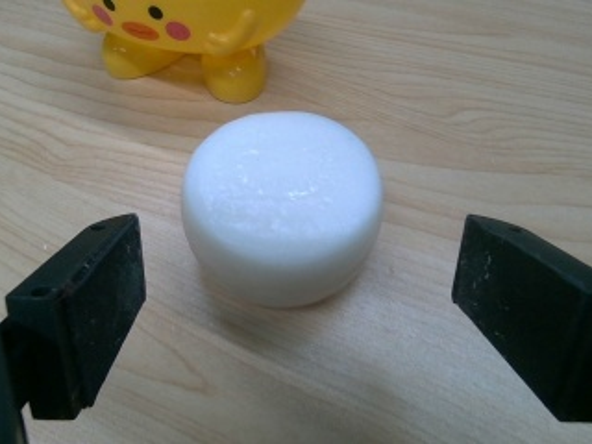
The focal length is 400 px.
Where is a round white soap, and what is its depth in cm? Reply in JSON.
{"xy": [282, 191], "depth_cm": 12.1}
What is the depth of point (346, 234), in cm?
11.5
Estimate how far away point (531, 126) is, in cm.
18.4
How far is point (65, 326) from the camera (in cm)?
6.5
